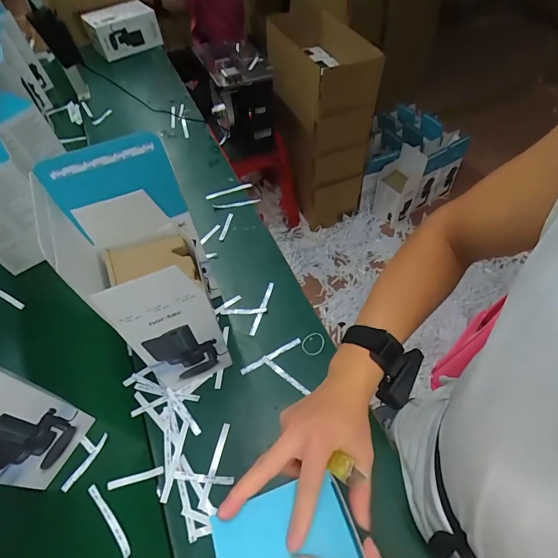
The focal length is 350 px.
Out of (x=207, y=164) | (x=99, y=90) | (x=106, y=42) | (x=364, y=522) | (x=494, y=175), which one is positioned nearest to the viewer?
(x=364, y=522)

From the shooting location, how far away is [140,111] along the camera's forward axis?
3.438 ft

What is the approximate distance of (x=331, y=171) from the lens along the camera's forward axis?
58.69 inches

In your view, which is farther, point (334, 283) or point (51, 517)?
point (334, 283)

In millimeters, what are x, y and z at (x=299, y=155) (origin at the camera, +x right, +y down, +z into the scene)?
(92, -544, 1558)

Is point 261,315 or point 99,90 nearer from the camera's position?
point 261,315

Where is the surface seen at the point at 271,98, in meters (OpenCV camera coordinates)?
(-0.026, -0.638, 1.259)

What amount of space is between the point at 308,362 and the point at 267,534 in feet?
1.088

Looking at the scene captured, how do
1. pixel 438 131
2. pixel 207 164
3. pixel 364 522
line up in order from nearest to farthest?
pixel 364 522
pixel 207 164
pixel 438 131

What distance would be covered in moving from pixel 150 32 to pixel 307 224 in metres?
0.983

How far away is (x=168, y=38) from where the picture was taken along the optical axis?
6.124ft

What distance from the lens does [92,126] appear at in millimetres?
1083

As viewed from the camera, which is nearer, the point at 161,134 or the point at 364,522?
the point at 364,522

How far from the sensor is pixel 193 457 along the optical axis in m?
0.549

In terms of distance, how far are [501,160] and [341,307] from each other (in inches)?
45.68

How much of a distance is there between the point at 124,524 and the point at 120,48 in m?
1.519

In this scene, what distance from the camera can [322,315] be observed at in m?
1.484

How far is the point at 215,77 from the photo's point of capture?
1.208 meters

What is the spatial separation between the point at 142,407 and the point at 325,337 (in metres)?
0.338

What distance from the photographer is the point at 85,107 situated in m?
1.188

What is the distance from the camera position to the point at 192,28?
165.4cm

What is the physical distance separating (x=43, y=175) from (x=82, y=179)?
38mm

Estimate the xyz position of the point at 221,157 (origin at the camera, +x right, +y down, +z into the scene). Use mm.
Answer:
(-147, -314, 923)
